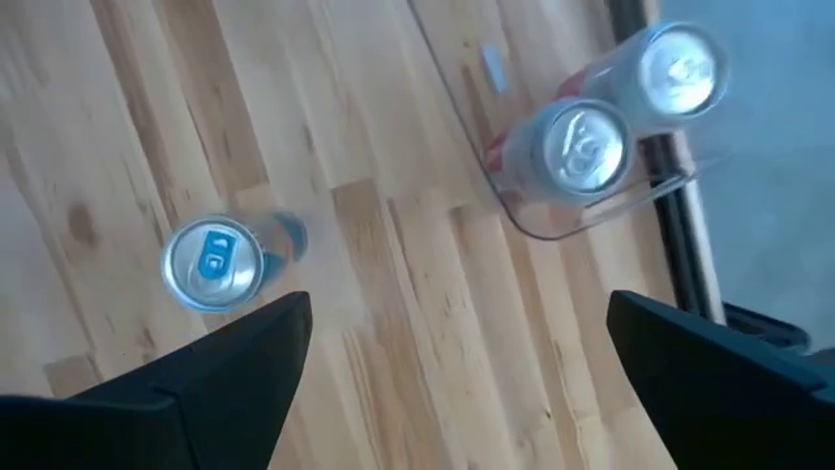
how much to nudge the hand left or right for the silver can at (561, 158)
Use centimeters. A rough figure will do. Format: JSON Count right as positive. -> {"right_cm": 7}
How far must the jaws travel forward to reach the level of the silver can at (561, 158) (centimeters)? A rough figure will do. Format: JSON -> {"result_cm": 15}
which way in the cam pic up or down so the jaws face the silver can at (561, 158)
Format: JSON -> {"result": "up"}
